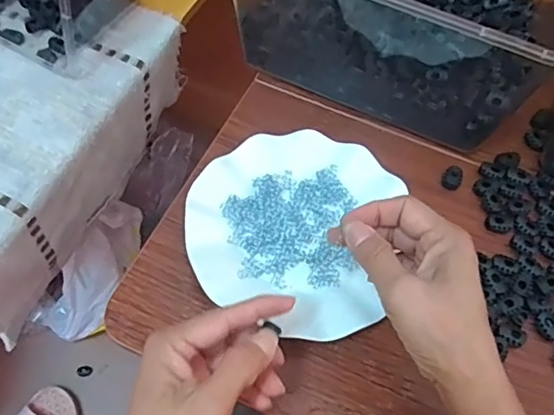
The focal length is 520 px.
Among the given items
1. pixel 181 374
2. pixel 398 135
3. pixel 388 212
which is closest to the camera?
pixel 181 374

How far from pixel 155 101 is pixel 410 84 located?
0.985 feet

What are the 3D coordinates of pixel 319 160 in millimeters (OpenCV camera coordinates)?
(37, -41, 455)

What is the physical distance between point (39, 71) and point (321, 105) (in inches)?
11.46

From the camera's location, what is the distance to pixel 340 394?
0.381 meters

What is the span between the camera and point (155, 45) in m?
0.573

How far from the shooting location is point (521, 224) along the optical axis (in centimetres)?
44.8

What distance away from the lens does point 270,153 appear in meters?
0.454

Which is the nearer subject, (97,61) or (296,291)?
(296,291)

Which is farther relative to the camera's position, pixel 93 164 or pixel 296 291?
pixel 93 164

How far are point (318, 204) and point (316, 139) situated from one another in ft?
0.197

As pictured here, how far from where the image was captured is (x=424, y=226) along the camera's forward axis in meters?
0.324

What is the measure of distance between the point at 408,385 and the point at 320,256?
0.118m

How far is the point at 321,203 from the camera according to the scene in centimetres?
44.3

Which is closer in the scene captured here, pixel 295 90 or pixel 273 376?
pixel 273 376

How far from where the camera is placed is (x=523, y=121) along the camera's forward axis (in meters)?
0.508

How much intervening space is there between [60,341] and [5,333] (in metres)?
0.379

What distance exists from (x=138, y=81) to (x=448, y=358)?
420 millimetres

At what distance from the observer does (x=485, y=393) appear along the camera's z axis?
282mm

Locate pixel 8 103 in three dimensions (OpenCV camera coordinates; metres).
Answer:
(-0.262, -0.101, 0.508)

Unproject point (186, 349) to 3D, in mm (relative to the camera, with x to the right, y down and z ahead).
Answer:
(-52, 82, 298)

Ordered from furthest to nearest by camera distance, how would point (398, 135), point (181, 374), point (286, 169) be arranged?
1. point (398, 135)
2. point (286, 169)
3. point (181, 374)

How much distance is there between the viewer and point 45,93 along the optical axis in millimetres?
523
